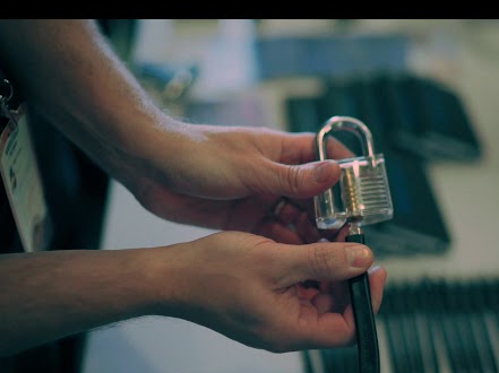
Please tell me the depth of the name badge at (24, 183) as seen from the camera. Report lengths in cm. 56.2 centimetres
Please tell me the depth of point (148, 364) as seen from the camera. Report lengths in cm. 59.5 centimetres
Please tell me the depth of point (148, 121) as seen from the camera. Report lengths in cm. 57.2 centimetres
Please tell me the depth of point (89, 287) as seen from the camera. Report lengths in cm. 49.0 centimetres
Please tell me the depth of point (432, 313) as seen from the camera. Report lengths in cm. 63.0 centimetres
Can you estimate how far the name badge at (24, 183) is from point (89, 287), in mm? 121 millimetres
